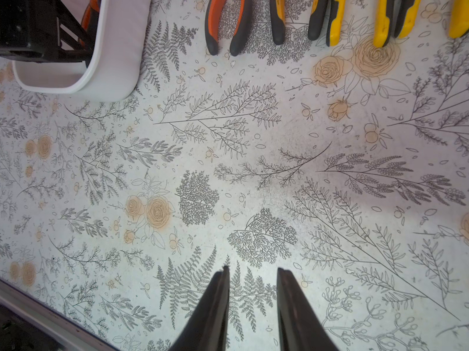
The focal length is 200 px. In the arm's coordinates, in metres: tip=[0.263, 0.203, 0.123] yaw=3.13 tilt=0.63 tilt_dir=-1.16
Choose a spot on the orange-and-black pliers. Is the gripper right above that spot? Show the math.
Orange-and-black pliers: pixel (210, 23)
Where the gripper would land: (283, 236)
Error right in the image: about -0.078 m
Error up in the image: about 0.222 m
Image right, in the arm's axes = (cos(yaw), sin(yaw)) = (cos(3.13), sin(3.13)) = (-1.000, 0.012)
Image up, in the arm's axes = (-sin(yaw), cos(yaw)) = (-0.012, -1.000)
Move = error right * image right + error up * image up = -0.078 * (-1.000, 0.012) + 0.222 * (-0.012, -1.000) = (0.075, -0.223) m
New position = tip + move = (0.263, 0.203) + (0.075, -0.223) = (0.338, -0.020) m
Length of the move = sqrt(0.075^2 + (-0.223)^2) = 0.235 m
Lined up (within 0.02 m)? 0.235 >= 0.02, so no
